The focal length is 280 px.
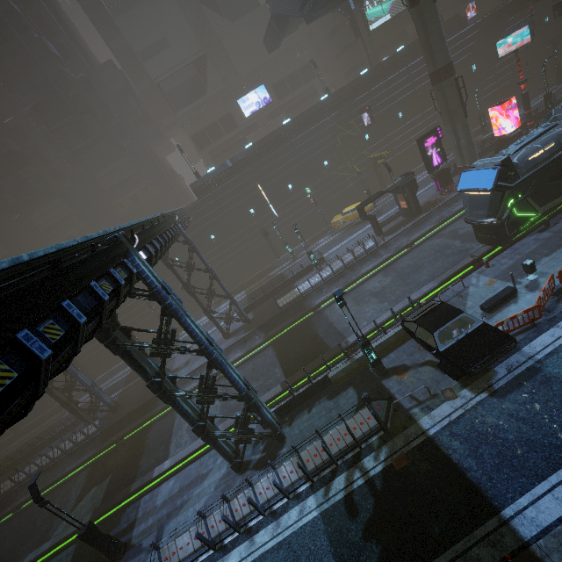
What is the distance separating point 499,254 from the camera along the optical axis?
1836cm

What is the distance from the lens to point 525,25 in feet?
81.9

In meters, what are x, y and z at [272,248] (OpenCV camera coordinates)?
(-1.14, -4.39, 38.50)

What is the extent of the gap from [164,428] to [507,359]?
2299 centimetres

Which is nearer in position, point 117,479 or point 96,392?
point 117,479

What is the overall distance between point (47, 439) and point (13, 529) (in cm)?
769

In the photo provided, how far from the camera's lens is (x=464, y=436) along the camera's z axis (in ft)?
33.1

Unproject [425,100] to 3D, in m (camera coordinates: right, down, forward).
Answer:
(19.55, -24.42, 38.03)

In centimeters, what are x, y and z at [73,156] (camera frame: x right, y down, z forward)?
(-3210, -1921, 4344)

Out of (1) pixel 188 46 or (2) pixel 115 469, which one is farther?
(1) pixel 188 46

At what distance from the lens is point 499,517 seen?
26.3ft

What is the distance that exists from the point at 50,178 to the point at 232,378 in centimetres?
4837

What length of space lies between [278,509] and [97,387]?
22.3 meters

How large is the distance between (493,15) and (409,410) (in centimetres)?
5146

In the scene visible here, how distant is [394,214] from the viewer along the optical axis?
27734mm

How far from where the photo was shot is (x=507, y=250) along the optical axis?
16688mm

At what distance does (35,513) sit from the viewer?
72.3 feet

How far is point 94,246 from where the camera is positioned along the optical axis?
304 inches

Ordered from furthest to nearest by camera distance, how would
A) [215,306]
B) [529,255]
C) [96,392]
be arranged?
[215,306]
[96,392]
[529,255]

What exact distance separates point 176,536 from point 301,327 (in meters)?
14.9

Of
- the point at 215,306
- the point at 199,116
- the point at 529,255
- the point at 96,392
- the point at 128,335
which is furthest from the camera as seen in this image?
the point at 199,116

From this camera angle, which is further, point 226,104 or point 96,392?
point 226,104

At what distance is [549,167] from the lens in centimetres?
1600
